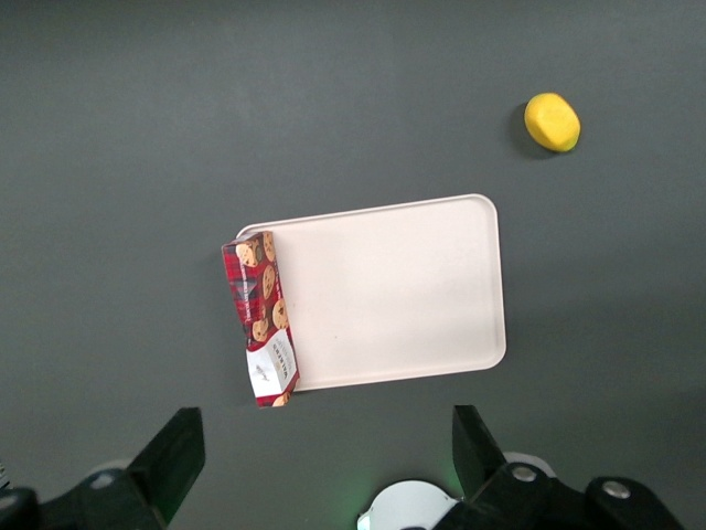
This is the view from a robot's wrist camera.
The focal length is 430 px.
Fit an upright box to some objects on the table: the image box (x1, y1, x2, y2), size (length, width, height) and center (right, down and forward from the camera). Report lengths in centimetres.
- yellow lemon: [524, 93, 580, 152]; [8.1, 5.3, 3.5]; [25.6, -18.2, 55.5] cm

